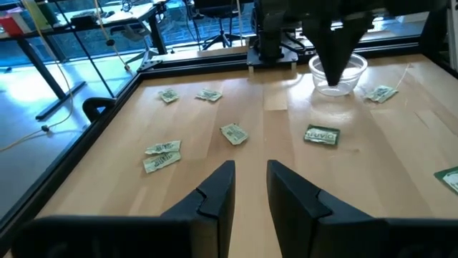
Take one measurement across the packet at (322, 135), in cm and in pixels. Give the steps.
Real size ≈ 5.4 cm
Opposite edges: (305, 132), (339, 138)
Apparent size = √((339 − 305)² + (138 − 132)²) = 35 px
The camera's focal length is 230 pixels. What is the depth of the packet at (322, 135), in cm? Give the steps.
Distance from the camera = focal length × real size / apparent size = 230 × 5.4 / 35 = 35.5 cm
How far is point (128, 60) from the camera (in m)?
3.003
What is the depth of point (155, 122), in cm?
48.4
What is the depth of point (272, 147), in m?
0.380
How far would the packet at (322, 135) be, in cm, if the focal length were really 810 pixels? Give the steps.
Distance from the camera = focal length × real size / apparent size = 810 × 5.4 / 35 = 125.0 cm
